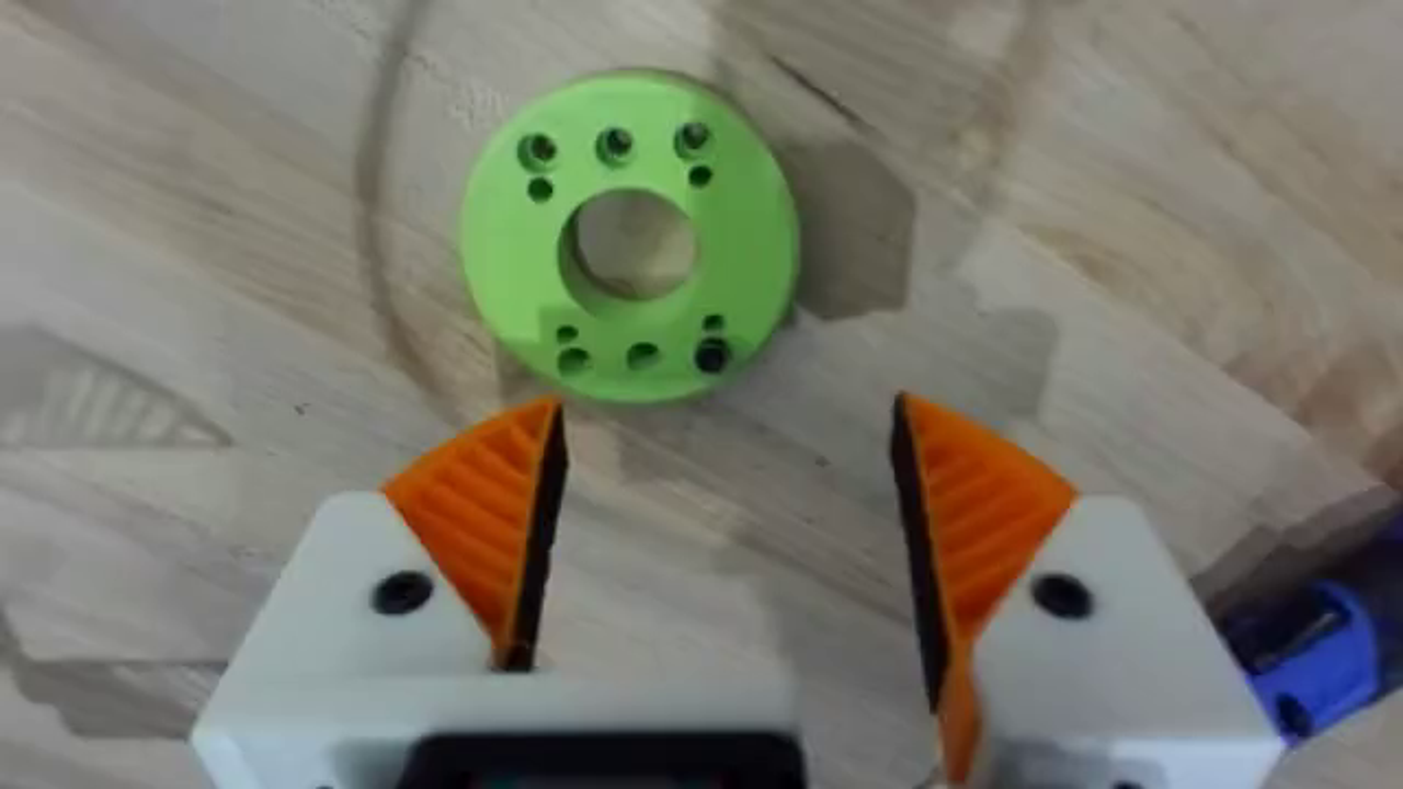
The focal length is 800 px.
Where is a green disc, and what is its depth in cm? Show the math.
Location: (630, 130)
Edge pixels: (461, 237), (796, 237)
Apparent size = 796 - 461 = 335 px
Actual size ≈ 8.6 cm
Distance = focal length × actual size / apparent size = 800 × 8.6 / 335 = 20.5 cm
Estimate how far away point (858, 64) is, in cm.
20.4
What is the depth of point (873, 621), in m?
0.29
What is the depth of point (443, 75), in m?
0.20
